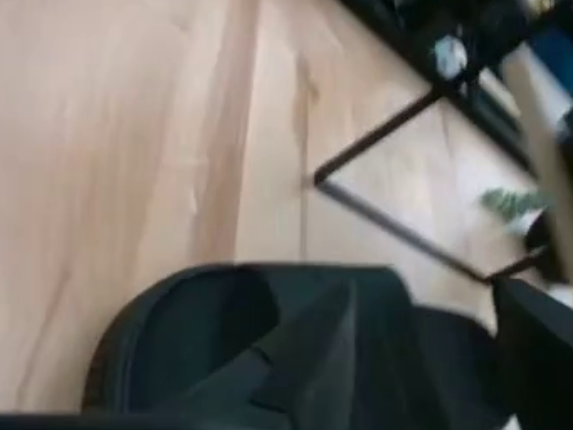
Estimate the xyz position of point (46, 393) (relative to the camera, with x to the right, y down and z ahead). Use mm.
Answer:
(-76, 57, 188)

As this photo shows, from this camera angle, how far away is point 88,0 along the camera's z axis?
0.285m

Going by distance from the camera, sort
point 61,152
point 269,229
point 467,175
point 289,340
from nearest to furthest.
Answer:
point 289,340, point 61,152, point 269,229, point 467,175

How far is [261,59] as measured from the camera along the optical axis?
0.365m

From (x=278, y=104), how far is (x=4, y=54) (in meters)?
0.158

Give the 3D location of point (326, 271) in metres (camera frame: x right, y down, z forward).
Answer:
(0.020, 0.026, 0.256)

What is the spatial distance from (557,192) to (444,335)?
13.9 centimetres

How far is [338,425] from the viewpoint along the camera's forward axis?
0.084 m

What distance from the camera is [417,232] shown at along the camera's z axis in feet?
1.306

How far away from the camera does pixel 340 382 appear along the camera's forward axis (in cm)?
8.4

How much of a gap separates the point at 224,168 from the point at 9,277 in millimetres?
121

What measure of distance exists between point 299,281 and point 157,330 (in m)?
0.069

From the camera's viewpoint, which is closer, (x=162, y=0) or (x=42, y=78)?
(x=42, y=78)

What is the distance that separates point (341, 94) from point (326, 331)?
359mm

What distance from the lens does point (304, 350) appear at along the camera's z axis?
0.073 meters

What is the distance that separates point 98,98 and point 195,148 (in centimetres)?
5.0

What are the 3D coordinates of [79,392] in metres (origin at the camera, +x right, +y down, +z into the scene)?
(-0.068, 0.059, 0.195)

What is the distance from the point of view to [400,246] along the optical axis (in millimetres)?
373

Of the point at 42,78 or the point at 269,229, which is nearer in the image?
the point at 42,78

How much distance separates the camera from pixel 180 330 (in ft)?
0.655

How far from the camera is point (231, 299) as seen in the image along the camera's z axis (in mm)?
220

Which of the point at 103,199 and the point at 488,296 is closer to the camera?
the point at 103,199

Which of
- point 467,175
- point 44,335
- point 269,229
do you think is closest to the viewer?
point 44,335
